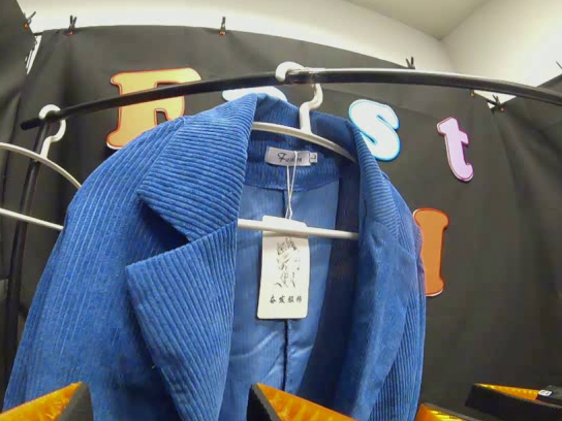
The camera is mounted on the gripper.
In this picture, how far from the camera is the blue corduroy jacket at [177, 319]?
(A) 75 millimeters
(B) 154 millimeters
(B) 154 millimeters
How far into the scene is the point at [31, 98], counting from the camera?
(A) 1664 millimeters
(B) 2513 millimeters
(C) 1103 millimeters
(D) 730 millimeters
(D) 730 millimeters
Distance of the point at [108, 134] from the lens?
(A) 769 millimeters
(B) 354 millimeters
(A) 769 millimeters
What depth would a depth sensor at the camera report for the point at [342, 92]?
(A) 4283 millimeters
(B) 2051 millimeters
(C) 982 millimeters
(C) 982 millimeters
